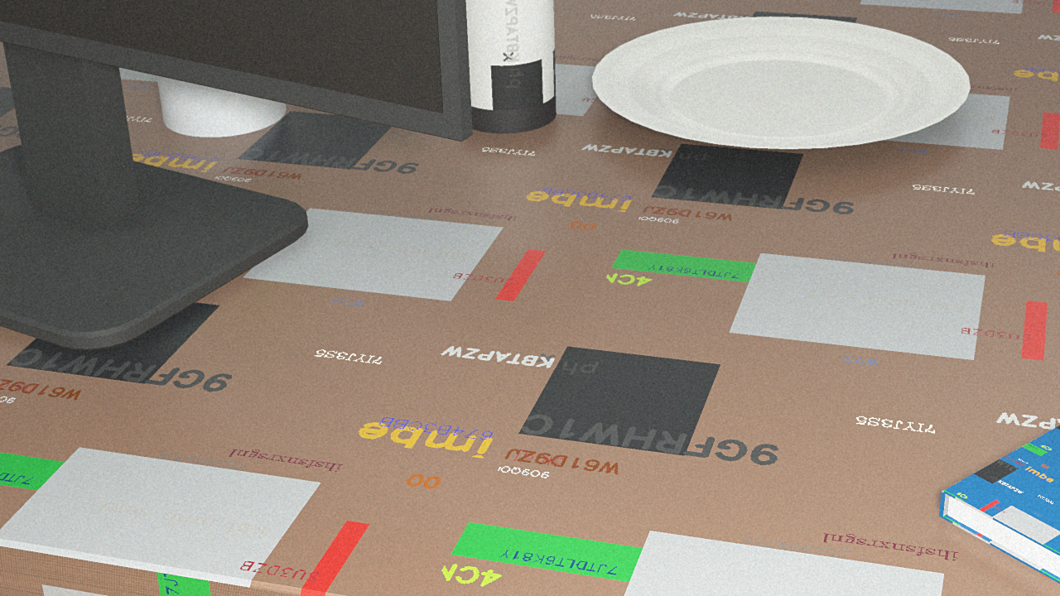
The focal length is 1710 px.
- Estimate how far from the lens point [385, 457] is. Use inches. Roughly is fine. Reply in plain English.
- The distance from the camera to point [385, 457] is 28 in.
- Estimate the camera's range to the plate at [781, 83]. Use inches. Roughly is fine. Reply in plain English.
- The distance between the lens and the plate at [781, 83] is 42 in.
- How far does point [561, 45] lie from the point of view of this shot? Use inches. Roughly is fine. Reply in plain English.
- The photo places point [561, 45] at a depth of 46 in.
- What's the z-distance of point [497, 276] from the camera? Use inches. Roughly is fine. Reply in plain English.
- Seen from the camera, point [497, 276] lies at a depth of 34 in.
